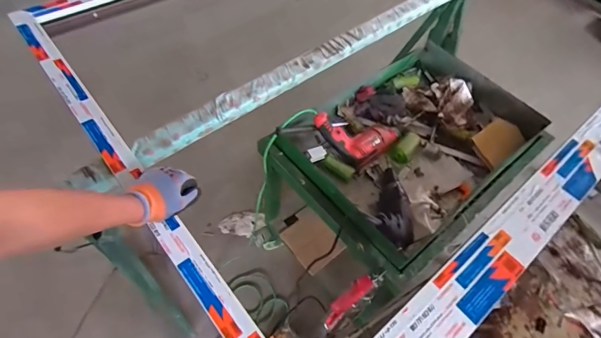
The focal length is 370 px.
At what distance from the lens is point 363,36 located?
113.7 centimetres

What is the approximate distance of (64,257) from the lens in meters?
1.11

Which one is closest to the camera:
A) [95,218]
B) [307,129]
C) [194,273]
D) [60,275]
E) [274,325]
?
[95,218]

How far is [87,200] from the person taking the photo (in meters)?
0.51

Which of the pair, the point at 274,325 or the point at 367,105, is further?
the point at 274,325

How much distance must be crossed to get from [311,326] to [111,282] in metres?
0.73

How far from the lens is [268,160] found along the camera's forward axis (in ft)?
3.46

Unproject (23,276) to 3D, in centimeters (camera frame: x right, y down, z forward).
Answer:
(-80.4, 31.3, 106.9)

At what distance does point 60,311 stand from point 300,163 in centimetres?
87.4

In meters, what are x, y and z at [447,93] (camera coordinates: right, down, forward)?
(0.448, -0.231, 1.122)

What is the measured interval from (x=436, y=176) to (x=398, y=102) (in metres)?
0.24

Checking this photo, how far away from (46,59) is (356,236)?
2.712 feet

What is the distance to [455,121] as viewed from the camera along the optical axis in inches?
42.86

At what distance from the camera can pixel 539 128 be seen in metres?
1.10

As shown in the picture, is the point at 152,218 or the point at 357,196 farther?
the point at 357,196

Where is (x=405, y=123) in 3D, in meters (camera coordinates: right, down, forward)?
(0.317, -0.138, 1.112)

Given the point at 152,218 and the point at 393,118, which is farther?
the point at 393,118

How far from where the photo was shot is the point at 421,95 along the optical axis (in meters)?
1.20

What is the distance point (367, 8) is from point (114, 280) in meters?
1.70

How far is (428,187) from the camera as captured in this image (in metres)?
0.99

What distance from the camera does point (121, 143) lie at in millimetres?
746

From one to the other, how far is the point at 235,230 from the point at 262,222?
0.13 meters

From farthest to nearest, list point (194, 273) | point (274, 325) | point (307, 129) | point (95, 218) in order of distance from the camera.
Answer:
point (274, 325)
point (307, 129)
point (194, 273)
point (95, 218)
